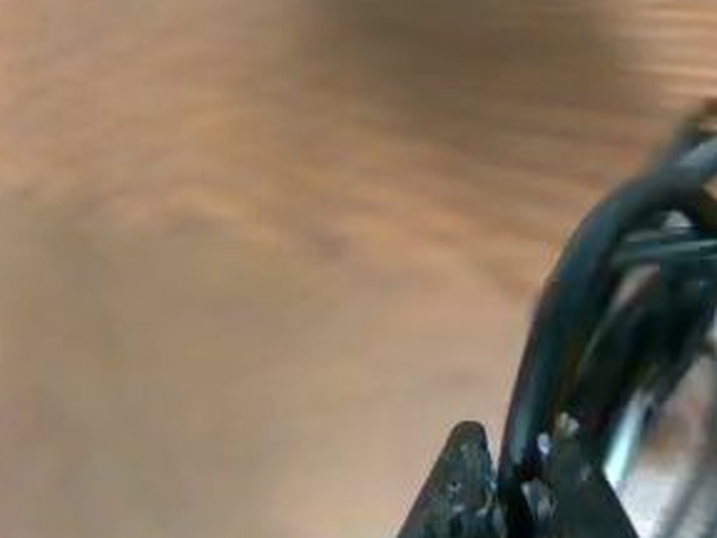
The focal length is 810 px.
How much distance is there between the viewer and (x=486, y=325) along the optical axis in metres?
0.29

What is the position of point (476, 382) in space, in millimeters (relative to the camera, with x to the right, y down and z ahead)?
(44, 41, 294)

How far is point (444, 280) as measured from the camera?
1.013ft

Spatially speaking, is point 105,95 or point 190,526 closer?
point 190,526

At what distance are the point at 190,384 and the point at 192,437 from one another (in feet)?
0.07

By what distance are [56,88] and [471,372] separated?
315 millimetres

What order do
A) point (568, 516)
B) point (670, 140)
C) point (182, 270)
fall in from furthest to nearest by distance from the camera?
1. point (182, 270)
2. point (670, 140)
3. point (568, 516)

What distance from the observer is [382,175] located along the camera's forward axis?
33.5cm

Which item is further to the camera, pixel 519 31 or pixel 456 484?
pixel 519 31

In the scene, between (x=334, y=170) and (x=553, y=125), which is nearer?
(x=553, y=125)

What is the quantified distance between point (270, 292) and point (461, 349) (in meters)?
0.10

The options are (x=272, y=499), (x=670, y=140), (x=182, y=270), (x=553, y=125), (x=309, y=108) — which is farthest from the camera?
(x=182, y=270)

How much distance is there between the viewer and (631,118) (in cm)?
27.3

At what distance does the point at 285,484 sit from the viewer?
33.9cm

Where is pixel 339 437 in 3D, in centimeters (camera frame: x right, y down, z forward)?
(-0.6, 6.5, 32.7)

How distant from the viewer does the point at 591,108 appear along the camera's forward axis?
0.28 metres

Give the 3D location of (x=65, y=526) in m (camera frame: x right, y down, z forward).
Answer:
(-0.133, 0.119, 0.412)

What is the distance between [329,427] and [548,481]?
0.26m

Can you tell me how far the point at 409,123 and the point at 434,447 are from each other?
12.9 cm

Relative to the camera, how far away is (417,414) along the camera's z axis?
30.7 centimetres

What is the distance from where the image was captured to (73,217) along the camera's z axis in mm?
450

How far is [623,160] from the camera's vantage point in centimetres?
27.2

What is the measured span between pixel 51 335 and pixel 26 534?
0.10 metres
